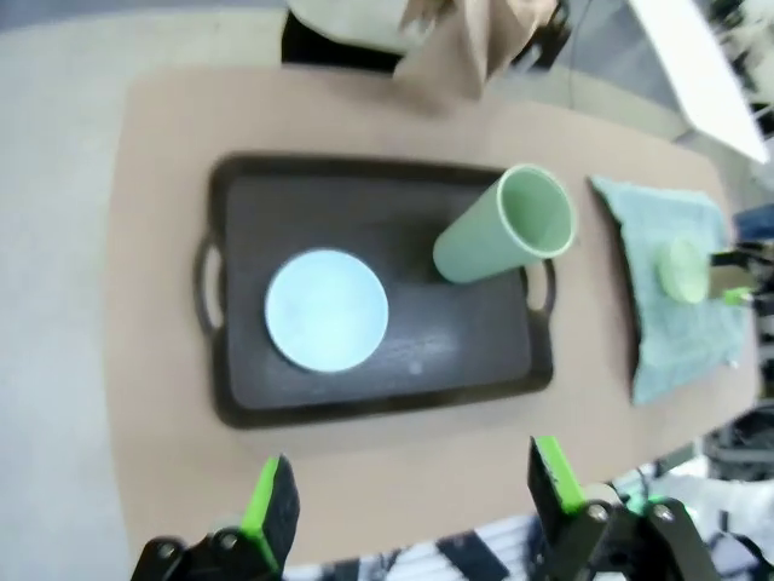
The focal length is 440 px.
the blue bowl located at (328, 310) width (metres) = 0.121
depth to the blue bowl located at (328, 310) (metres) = 0.419
